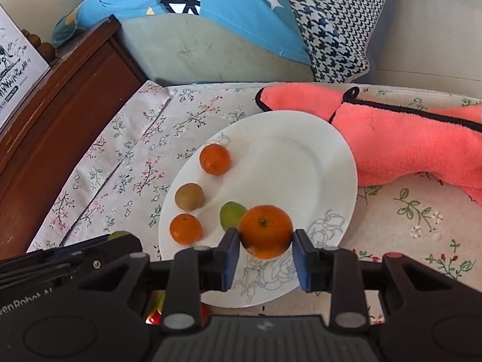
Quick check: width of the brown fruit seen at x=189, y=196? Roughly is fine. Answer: 0.03 m.
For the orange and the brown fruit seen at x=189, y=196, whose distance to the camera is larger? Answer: The brown fruit.
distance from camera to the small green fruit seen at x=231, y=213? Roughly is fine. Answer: 0.24 m.
